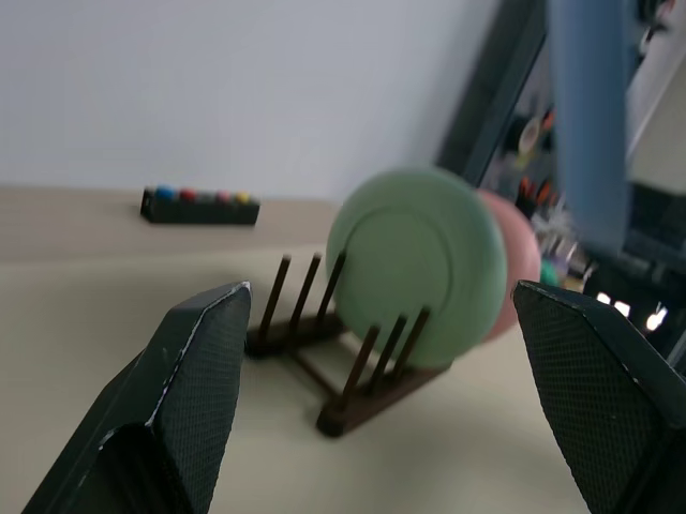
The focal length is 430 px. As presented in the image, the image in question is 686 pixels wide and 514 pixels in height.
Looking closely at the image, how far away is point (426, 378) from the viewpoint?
0.415m

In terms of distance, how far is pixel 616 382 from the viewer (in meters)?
0.066

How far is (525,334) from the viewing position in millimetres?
100

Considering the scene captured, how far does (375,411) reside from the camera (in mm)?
352

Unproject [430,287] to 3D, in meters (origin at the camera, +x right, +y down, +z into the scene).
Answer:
(0.073, 0.023, 0.350)

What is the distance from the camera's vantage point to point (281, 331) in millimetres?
392

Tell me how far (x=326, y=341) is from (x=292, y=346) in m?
0.046

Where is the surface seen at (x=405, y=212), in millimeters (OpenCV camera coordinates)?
(53, -40, 352)

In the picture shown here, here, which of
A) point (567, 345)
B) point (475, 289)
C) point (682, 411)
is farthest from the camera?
point (475, 289)

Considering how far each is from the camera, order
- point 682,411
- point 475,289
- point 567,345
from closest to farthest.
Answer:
point 682,411
point 567,345
point 475,289

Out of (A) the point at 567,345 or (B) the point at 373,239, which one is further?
(B) the point at 373,239

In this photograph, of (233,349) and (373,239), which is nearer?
(233,349)

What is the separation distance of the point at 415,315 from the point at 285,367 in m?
0.124

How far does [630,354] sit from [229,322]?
0.073 metres

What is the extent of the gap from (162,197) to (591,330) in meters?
0.593

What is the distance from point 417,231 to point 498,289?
0.079m

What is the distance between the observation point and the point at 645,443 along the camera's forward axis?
0.061m

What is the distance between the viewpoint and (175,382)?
62mm

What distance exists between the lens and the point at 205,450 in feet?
0.236

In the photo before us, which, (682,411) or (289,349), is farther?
(289,349)

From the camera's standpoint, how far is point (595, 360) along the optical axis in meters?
0.071

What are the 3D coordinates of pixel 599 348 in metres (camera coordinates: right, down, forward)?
(0.043, 0.015, 0.070)

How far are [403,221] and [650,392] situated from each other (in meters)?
0.298
